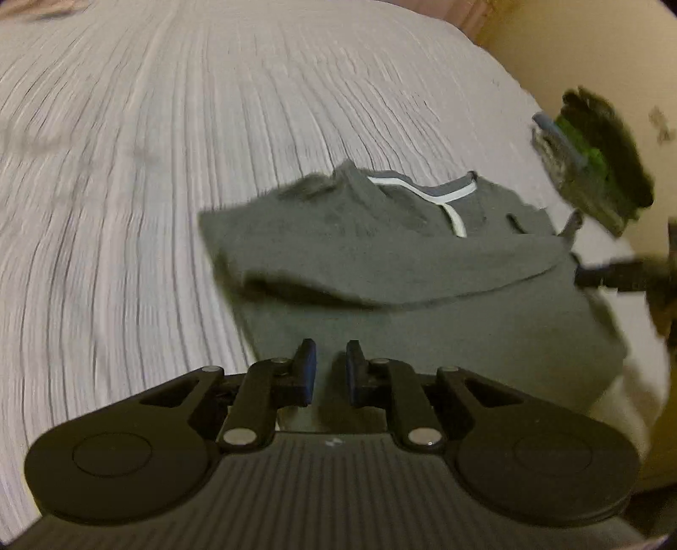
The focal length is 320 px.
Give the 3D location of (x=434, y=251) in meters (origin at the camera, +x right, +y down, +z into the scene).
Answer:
(0.078, -0.019, 0.245)

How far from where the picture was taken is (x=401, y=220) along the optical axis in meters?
0.278

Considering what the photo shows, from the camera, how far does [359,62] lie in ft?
1.492

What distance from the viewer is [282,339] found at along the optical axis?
0.594ft

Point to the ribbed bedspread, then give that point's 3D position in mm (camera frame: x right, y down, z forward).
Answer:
[169, 169], at (-138, -87, 222)

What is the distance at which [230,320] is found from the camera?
7.19 inches

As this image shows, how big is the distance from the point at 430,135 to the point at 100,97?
0.425 m

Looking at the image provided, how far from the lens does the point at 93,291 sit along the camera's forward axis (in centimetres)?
15.4

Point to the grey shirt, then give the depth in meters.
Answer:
[405, 270], 0.228 meters

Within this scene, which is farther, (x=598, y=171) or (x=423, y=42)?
(x=423, y=42)

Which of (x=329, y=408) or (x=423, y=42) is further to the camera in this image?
(x=423, y=42)

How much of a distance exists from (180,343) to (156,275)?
0.049 meters

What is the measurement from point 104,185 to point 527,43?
228.4cm

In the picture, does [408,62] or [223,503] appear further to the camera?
[408,62]

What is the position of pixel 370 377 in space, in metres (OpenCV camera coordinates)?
(0.011, 0.035, 0.102)

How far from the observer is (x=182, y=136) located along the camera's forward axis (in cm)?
24.3

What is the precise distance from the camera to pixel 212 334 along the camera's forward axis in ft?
0.570

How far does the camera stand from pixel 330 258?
21.2 cm

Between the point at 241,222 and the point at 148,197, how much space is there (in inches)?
3.09
